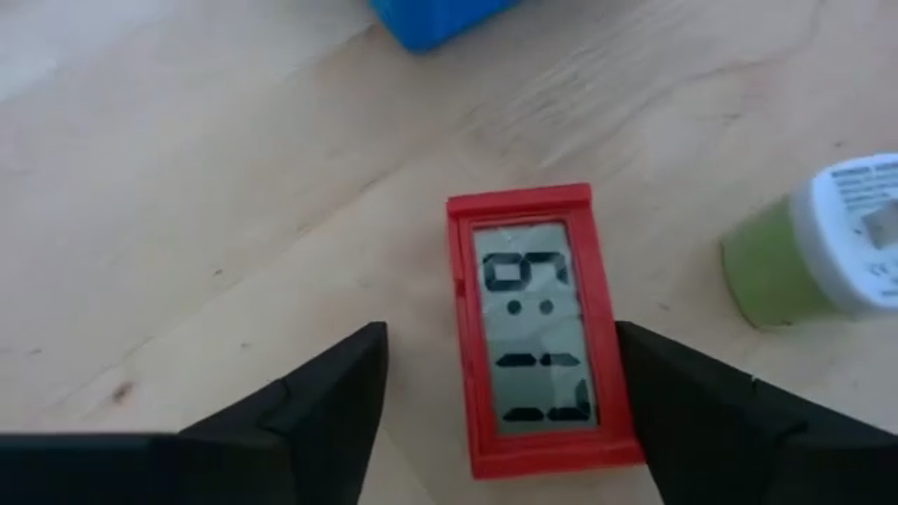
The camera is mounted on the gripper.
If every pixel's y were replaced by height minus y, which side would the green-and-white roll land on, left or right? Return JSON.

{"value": "right"}

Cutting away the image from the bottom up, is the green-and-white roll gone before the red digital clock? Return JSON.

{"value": "no"}

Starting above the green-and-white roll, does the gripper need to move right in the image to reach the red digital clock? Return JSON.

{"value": "no"}

